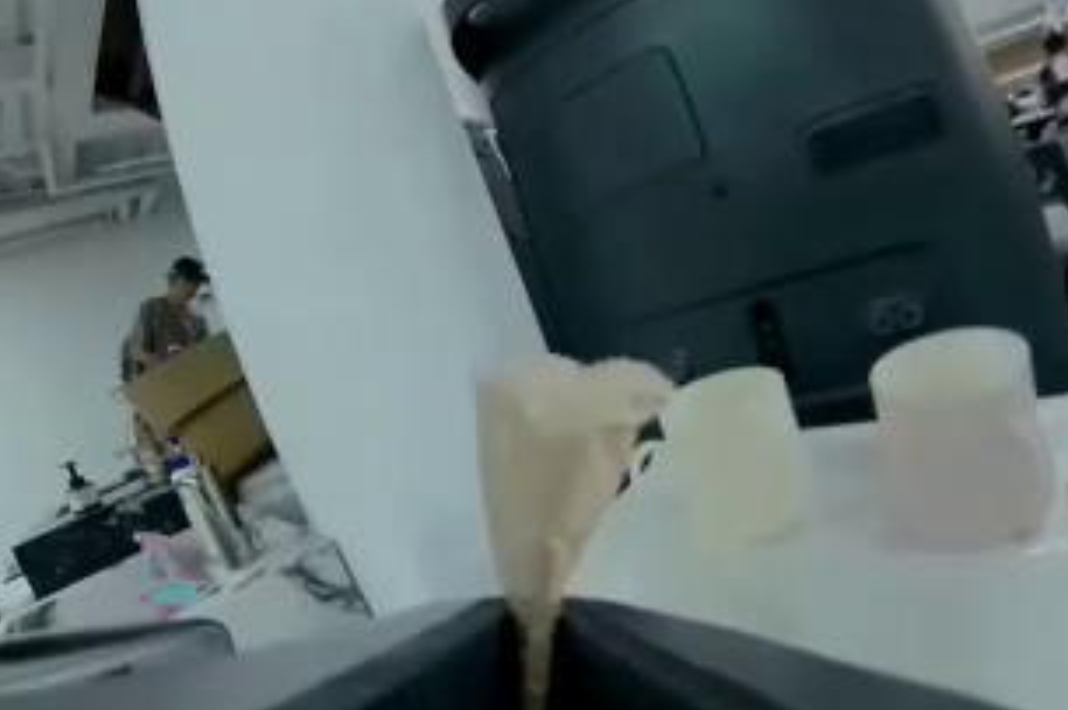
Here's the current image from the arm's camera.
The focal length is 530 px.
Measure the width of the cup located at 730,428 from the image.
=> Just about 8.6 cm.
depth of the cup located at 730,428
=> 30.2 cm from the camera.
